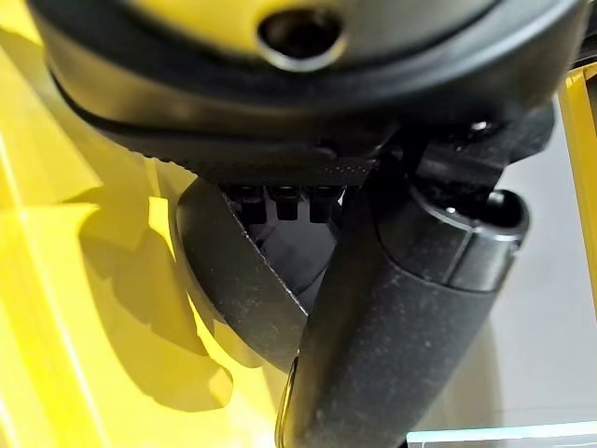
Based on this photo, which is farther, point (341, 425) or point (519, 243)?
point (341, 425)

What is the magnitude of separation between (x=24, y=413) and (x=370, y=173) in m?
0.130

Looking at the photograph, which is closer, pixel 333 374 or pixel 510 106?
pixel 510 106

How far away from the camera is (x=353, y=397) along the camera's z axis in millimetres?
76

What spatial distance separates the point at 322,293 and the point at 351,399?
0.094ft

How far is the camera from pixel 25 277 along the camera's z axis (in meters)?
0.089

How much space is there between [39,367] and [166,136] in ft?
0.302

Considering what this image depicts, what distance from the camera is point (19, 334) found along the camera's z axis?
8.9 centimetres

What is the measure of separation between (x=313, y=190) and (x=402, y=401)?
0.222ft

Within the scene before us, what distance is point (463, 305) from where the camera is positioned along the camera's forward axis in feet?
0.199

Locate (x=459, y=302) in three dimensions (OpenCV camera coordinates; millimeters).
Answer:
(31, 14, 61)

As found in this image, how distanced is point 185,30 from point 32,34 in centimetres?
9.7

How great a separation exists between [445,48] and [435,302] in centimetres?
4.8

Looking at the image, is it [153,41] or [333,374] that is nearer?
[153,41]

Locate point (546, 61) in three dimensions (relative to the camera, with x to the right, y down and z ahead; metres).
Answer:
(0.039, -0.029, 0.047)

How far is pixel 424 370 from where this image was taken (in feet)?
0.227

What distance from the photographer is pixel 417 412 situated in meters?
0.076

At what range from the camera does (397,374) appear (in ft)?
0.233

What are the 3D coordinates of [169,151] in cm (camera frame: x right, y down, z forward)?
(-3.2, -1.9, 6.4)

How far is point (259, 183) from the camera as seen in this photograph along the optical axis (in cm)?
9.2

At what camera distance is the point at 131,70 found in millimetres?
45
